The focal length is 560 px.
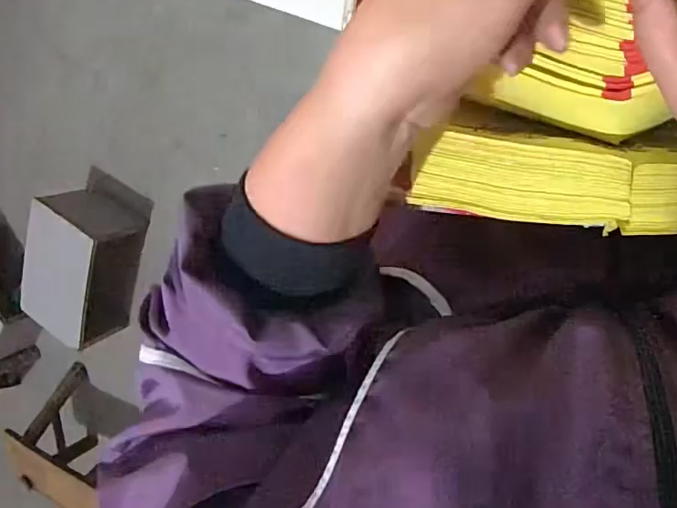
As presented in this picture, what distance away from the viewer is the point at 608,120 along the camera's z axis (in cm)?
25.9

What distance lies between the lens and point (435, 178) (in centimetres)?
27.9

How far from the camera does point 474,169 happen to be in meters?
0.271

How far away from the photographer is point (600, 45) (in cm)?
24.4

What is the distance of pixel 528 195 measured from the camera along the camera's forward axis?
267 millimetres

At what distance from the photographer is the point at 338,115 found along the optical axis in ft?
0.668

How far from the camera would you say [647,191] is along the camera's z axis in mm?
248

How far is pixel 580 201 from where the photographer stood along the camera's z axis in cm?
25.9
